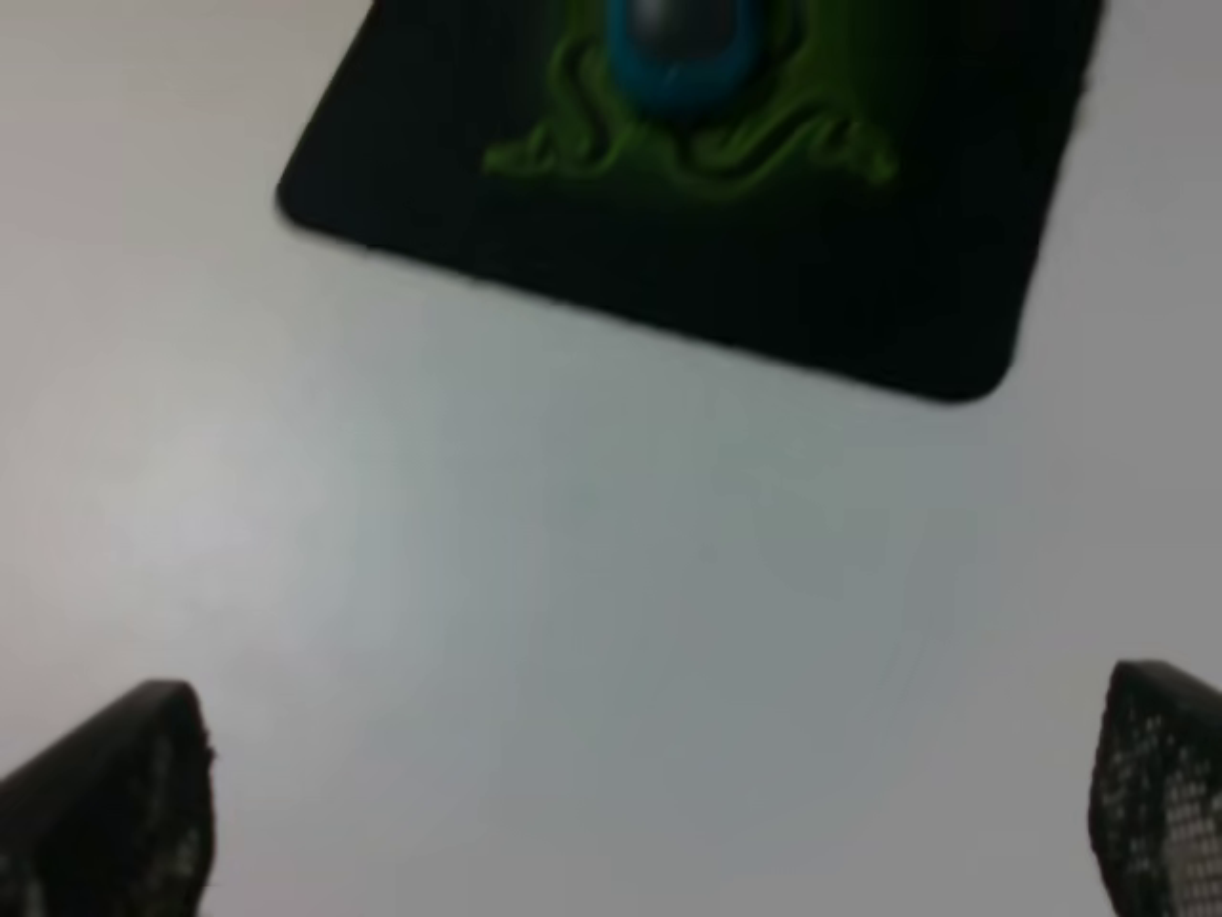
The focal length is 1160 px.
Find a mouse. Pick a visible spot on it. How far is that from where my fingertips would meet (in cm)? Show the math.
Where the fingertips would meet: pixel (639, 749), depth ~ 12.0 cm
Mouse: pixel (680, 56), depth ~ 42.0 cm
Forward = object depth - fingertip depth = 42.0 - 12.0 = 30.0 cm
Right of the fingertips ~ 2.1 cm
Down from the fingertips ~ -17.5 cm
Total distance = sqrt(forward**2 + right**2 + down**2) = sqrt(30.0**2 + 2.1**2 + (-17.5)**2) = 34.8 cm
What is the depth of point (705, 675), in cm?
36.7
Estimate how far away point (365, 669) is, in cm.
37.7
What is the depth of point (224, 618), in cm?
38.8
